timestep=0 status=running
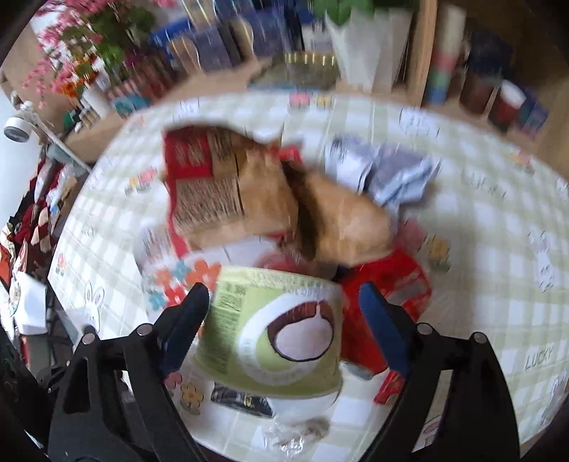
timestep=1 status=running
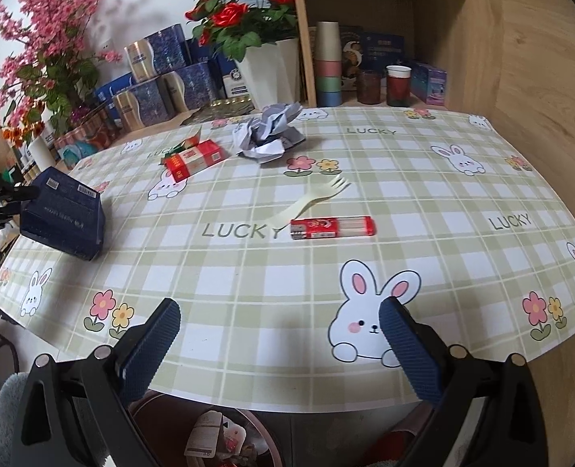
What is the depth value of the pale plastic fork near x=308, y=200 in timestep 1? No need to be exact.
282 mm
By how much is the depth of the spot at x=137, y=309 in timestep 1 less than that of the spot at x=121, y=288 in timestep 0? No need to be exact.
39 mm
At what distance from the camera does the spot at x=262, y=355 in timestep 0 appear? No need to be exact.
75 mm
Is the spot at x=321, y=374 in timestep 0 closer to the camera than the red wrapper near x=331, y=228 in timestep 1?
yes
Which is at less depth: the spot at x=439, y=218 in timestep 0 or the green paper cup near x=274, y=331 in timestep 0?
the green paper cup near x=274, y=331 in timestep 0
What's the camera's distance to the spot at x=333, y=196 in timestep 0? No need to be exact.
133 mm
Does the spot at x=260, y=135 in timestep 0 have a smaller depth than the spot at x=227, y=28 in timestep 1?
yes
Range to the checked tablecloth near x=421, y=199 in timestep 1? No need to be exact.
270 mm
